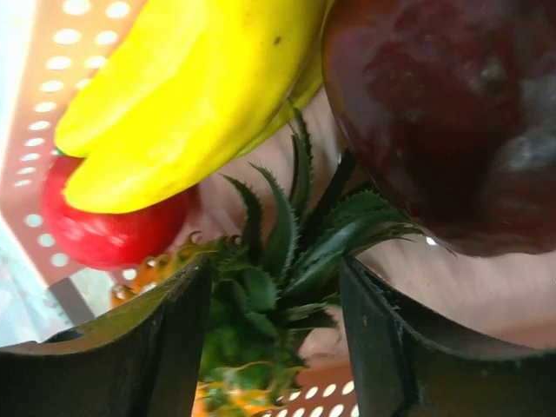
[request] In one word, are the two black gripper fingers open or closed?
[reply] Open
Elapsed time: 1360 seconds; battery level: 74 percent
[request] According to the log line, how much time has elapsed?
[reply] 1360 seconds
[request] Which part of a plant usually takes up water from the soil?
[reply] The roots
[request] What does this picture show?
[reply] A black two-fingered gripper reaches toward a spiky-leaved pineapple-like item in a pinkish perforated basket, with yellow bananas, a round red item and a large dark glossy item around it.
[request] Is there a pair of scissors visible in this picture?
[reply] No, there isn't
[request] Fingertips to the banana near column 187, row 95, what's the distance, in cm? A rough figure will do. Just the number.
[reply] 7
